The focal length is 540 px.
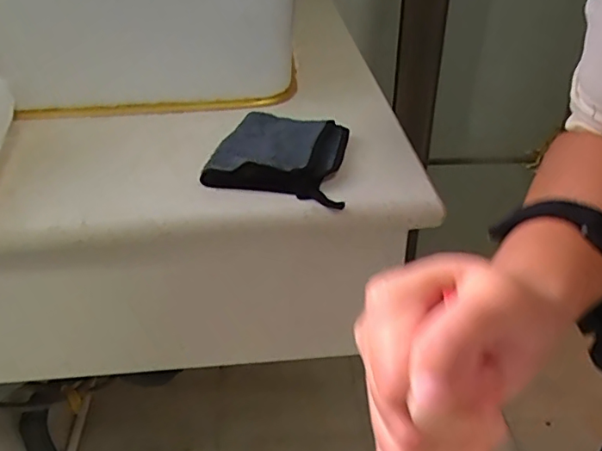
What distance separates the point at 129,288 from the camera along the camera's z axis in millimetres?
484

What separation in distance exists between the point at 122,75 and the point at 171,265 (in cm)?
22.6

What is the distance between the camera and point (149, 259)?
45.4cm

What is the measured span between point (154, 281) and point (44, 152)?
0.523 feet

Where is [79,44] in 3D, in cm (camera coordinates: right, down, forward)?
(-20.6, -16.9, 50.4)

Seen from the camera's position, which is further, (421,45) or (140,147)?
(421,45)

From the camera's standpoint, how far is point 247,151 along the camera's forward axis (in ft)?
1.590

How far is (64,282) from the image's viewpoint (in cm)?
47.9

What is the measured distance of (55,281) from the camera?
477 mm

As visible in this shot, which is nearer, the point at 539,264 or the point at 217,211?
the point at 539,264

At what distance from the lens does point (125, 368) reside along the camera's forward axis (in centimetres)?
53.8

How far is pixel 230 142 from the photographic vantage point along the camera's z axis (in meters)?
0.498

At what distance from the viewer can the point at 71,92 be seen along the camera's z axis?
547 millimetres

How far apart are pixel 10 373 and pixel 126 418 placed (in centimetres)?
60.5

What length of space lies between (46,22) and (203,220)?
22.8 cm

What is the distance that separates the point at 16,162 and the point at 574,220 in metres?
0.444

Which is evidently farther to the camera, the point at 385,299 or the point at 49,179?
the point at 49,179

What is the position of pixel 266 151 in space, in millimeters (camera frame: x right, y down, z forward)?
(-31, -66, 483)

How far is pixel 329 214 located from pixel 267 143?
4.36 inches

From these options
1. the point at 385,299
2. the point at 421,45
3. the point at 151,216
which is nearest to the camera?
the point at 385,299

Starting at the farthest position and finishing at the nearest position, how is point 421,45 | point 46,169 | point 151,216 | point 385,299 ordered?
point 421,45 > point 46,169 > point 151,216 > point 385,299

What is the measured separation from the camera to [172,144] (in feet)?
1.693

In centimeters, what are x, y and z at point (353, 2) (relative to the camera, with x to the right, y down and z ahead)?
(11.2, -47.7, 115.6)
